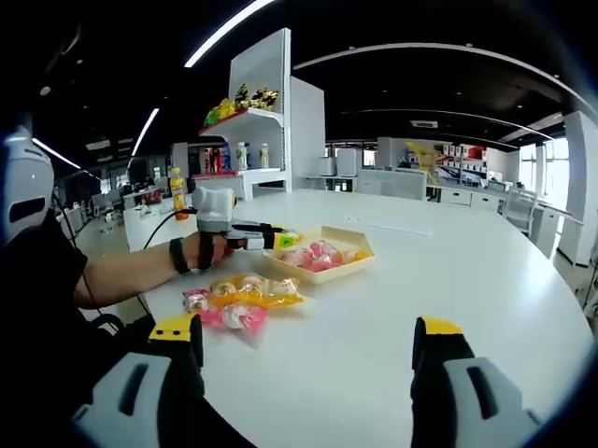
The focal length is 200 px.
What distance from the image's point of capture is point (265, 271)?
34.4cm

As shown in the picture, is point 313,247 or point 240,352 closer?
point 240,352

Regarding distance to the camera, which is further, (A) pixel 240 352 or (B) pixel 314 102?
(B) pixel 314 102

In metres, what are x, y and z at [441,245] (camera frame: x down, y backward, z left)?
(0.053, -0.409, -0.334)

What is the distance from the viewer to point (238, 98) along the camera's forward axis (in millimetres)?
958

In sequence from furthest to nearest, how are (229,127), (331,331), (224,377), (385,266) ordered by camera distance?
(229,127), (385,266), (331,331), (224,377)

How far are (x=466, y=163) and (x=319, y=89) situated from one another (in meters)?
5.644

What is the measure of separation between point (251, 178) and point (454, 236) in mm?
1000

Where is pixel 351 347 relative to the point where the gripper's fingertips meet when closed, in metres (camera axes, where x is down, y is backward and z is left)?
(0.078, -0.052, -0.036)

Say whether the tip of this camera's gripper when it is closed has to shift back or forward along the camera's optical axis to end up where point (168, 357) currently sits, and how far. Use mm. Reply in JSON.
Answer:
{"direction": "back", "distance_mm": 78}

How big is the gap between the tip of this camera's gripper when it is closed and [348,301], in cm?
14.8

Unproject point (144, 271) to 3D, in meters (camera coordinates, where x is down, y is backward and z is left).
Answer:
(0.081, -0.248, 0.283)

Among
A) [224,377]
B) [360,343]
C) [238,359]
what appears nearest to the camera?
[224,377]

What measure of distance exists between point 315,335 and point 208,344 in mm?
126

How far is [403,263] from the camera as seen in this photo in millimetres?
348

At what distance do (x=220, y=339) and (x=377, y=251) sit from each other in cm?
34.5

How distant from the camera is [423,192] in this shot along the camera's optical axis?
1.030 m

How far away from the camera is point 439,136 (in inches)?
202.29

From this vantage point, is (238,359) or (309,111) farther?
(309,111)

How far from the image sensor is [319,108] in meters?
3.294

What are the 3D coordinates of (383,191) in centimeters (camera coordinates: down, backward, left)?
(-20.9, -116.9, -47.9)

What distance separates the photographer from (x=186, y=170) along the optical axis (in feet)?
18.576

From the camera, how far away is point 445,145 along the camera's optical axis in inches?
204.12

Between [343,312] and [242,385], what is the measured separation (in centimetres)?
15.6

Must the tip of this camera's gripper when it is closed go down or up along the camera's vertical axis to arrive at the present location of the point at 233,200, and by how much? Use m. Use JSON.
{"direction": "up", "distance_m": 0.098}

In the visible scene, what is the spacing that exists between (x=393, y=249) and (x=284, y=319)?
0.977 feet

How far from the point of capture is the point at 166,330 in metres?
0.064
